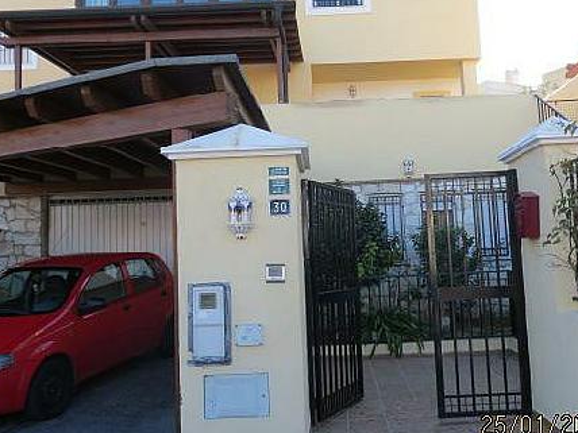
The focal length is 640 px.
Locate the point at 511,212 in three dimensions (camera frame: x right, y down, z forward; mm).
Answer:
(1968, -36, 5547)

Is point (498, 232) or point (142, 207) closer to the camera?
point (498, 232)

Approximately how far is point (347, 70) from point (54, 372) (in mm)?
9795

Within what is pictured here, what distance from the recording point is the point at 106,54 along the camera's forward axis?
11901 mm

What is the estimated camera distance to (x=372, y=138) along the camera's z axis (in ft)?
34.9

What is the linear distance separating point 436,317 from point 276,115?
5.92m

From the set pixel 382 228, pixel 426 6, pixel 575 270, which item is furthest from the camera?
pixel 426 6

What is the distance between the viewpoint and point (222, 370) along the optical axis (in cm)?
485

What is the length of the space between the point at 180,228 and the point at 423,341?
4983 millimetres

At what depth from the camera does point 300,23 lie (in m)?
13.5

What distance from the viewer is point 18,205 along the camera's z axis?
11501 millimetres

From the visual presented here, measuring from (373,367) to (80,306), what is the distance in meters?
3.62

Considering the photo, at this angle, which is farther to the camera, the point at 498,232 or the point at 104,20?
the point at 104,20

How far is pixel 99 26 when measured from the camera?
35.9ft

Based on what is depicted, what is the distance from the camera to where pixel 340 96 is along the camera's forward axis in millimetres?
14872

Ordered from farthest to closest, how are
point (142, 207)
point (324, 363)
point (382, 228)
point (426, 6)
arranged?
1. point (426, 6)
2. point (142, 207)
3. point (382, 228)
4. point (324, 363)

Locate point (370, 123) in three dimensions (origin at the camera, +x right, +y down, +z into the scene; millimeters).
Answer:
(1377, -1570, 10627)

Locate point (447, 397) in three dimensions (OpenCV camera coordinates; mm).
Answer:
(1410, 1605, 5633)

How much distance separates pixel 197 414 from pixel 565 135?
11.5 feet

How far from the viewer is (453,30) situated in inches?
530

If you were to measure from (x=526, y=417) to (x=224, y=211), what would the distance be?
3158mm

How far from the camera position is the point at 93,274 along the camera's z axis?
7351mm

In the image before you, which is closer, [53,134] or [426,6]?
[53,134]
